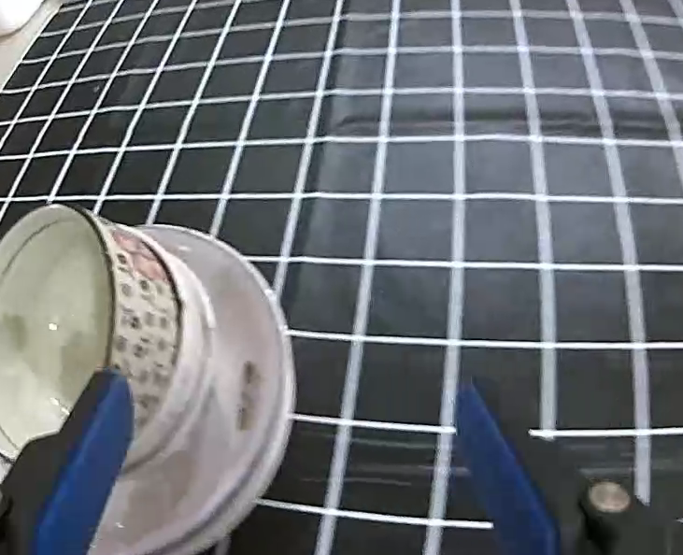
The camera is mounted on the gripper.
Estimate the true distance between pixel (472, 59) and pixel (300, 288).
(a) 8.4 centimeters
(b) 22.1 centimeters
(c) 5.2 centimeters
(d) 13.7 centimeters
b
Judging from the image, how far is pixel (221, 311) from pixel (608, 457)?
(a) 10.0 centimeters
(b) 21.2 centimeters
b
Pixel (601, 278) — depth?
(a) 29.9 centimeters
(b) 17.7 centimeters
a
How far off is pixel (486, 30) from whoever took this picture?
(a) 20.7 centimeters
(b) 83.0 centimeters
(c) 41.4 centimeters
(d) 10.3 centimeters
c
